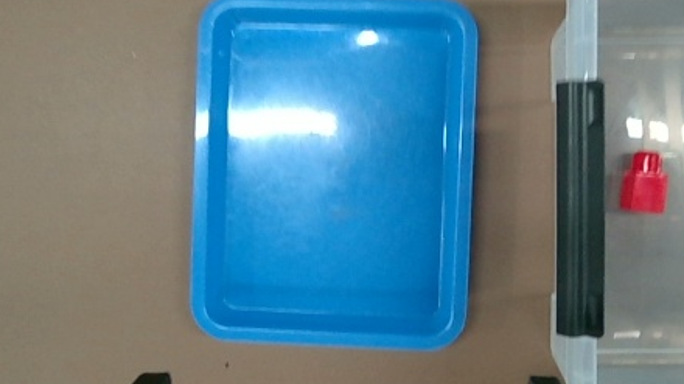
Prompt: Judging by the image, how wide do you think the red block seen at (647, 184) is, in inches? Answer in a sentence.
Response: Edge to edge, the red block seen at (647, 184) spans 1.5 in.

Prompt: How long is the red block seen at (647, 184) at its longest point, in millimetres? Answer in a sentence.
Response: At its longest, the red block seen at (647, 184) measures roughly 57 mm.

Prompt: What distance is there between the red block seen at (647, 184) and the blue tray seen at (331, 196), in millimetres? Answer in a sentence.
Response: From the red block seen at (647, 184) to the blue tray seen at (331, 196) it is 298 mm.

